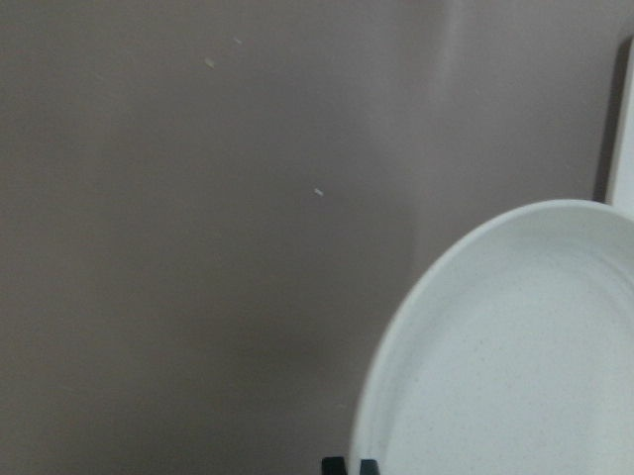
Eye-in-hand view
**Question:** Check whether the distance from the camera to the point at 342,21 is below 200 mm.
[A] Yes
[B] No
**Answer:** [B]

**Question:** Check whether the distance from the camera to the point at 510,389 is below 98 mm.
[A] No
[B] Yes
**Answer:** [A]

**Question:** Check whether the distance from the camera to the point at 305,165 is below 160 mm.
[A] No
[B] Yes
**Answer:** [A]

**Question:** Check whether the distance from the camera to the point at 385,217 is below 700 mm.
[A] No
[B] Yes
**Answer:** [B]

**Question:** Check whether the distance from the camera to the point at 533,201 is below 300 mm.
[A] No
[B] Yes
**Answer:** [A]

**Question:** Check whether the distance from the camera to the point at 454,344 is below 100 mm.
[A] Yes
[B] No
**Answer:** [B]

